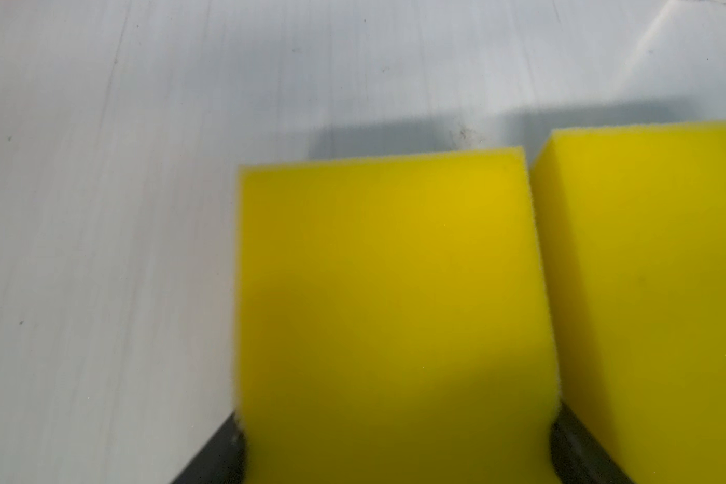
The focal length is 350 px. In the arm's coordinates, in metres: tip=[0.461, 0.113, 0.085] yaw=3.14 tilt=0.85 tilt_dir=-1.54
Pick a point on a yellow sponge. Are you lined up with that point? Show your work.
Yellow sponge: pixel (394, 294)
Spot straight below the gripper: (403, 392)
Gap right in the image ≈ -0.001 m
Gap up in the image ≈ 0.021 m
Image right, in the arm's axes = (cos(yaw), sin(yaw)) = (cos(3.14), sin(3.14)) = (-1.000, 0.002)
Image up, in the arm's axes = (-sin(yaw), cos(yaw)) = (-0.002, -1.000)
Move = gap right * image right + gap up * image up = -0.001 * (-1.000, 0.002) + 0.021 * (-0.002, -1.000) = (0.001, -0.021) m
Target = tip + move = (0.461, 0.113) + (0.001, -0.021) = (0.462, 0.092) m
Distance to move = sqrt(0.001^2 + (-0.021)^2) = 0.021 m
Lined up (within 0.02 m)? 0.021 >= 0.02, so no
